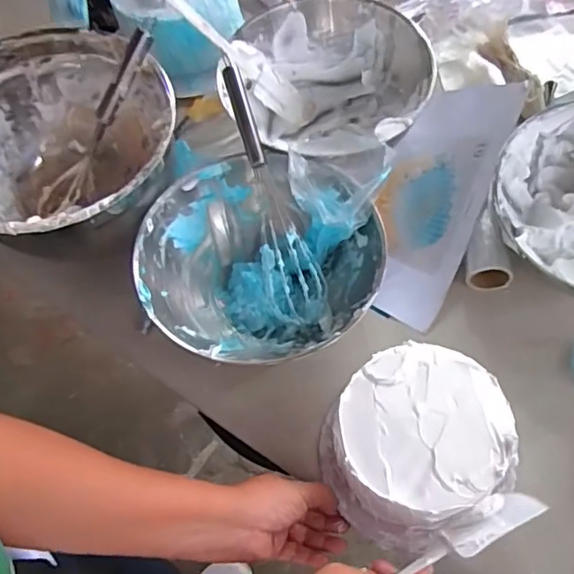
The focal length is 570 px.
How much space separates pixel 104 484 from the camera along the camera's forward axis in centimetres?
41.7

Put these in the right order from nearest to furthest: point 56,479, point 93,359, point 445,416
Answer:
point 56,479 < point 445,416 < point 93,359

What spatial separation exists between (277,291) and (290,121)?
265 mm

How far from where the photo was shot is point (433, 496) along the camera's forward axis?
440mm

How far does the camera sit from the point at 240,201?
0.679 metres

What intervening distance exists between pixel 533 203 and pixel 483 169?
0.079m

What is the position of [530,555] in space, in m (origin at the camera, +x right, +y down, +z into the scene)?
(0.229, 0.252, 0.485)

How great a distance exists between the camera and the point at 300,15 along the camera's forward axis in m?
0.769

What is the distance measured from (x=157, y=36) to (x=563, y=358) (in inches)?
25.14

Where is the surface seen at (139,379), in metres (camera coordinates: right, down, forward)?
(-0.369, 0.243, 1.484)

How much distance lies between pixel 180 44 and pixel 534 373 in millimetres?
611

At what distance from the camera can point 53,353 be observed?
158.0cm

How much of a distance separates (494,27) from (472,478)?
1.981 ft

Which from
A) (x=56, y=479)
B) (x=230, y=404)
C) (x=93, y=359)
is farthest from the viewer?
(x=93, y=359)

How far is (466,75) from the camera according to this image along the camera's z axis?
0.797m

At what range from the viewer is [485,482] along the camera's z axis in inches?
17.38

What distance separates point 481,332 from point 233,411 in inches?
11.44

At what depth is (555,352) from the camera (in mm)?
586

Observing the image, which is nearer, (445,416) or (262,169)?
(445,416)

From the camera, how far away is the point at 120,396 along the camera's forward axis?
1483 mm

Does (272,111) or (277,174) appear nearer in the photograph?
(277,174)

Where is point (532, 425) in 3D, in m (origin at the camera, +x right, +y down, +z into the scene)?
(0.258, 0.145, 0.559)

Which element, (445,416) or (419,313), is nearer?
(445,416)
